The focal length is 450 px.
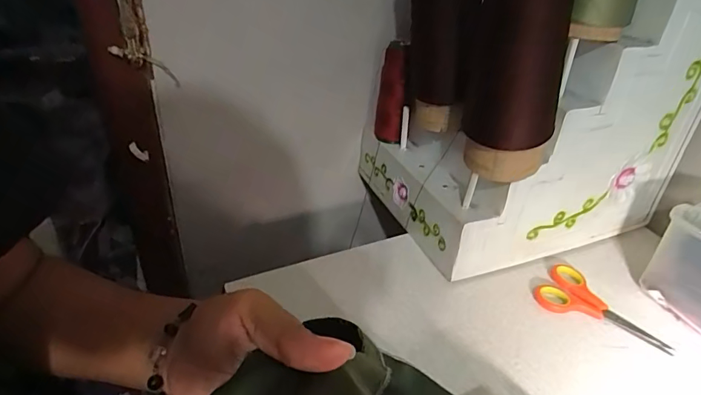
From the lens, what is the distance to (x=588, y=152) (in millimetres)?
418

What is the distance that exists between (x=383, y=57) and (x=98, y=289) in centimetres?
36.9

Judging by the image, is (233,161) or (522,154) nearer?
(522,154)

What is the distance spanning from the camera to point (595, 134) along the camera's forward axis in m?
0.408

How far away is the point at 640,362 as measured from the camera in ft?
1.249

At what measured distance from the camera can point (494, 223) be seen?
0.417m

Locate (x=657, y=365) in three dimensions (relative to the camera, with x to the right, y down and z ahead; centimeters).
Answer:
(26.2, 14.3, 38.0)

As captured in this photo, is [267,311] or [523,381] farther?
[523,381]

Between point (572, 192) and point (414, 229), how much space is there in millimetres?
160

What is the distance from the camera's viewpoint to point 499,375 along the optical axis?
36.3 centimetres

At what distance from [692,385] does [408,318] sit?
23.6 cm

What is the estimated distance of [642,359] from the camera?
38.4 cm

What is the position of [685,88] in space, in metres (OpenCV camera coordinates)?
(0.314, -0.103, 0.419)

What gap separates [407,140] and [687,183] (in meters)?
0.310

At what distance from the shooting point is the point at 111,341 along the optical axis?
0.284 metres

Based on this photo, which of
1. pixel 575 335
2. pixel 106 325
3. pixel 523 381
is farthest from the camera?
pixel 575 335

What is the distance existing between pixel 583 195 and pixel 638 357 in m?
0.153

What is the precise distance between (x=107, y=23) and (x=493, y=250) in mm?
409

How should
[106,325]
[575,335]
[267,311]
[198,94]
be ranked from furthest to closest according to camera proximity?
[198,94], [575,335], [106,325], [267,311]

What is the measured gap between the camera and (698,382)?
37.0cm

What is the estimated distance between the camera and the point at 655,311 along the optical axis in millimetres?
430

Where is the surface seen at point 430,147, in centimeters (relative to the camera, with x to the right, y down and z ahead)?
(9.0, -5.6, 50.3)

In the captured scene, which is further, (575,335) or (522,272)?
(522,272)
